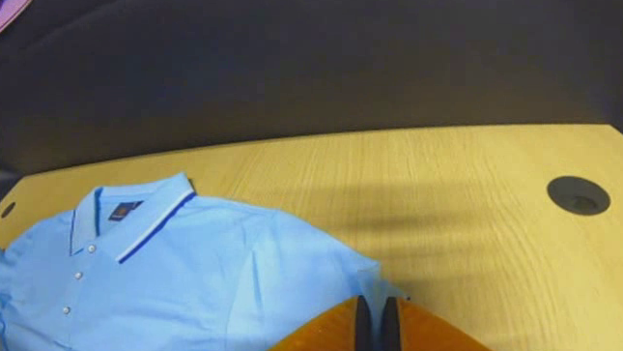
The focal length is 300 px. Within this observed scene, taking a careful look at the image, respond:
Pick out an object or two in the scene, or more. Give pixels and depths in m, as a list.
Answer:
- shirt [160,297]: 0.165 m

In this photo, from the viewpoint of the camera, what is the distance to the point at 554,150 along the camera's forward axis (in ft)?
0.695

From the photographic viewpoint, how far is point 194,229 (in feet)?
0.705

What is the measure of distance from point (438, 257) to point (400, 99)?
18.2cm

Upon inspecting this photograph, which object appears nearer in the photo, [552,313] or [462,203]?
[552,313]

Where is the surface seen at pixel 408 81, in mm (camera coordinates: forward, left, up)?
(251, -86, 102)

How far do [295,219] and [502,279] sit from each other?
142 millimetres

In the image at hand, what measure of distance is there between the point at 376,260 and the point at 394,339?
7.8 centimetres

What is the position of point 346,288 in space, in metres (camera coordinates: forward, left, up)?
(0.151, -0.017, -0.071)

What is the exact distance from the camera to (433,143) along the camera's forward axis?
25.9cm

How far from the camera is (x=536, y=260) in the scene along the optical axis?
13.1cm

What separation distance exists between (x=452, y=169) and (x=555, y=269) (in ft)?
0.419

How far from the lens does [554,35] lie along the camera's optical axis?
6.28 inches

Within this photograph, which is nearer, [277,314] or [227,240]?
[277,314]

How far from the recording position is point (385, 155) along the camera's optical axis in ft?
0.843

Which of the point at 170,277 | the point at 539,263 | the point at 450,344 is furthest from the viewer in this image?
the point at 170,277

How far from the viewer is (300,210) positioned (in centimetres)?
22.1

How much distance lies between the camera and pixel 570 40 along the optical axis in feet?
0.510
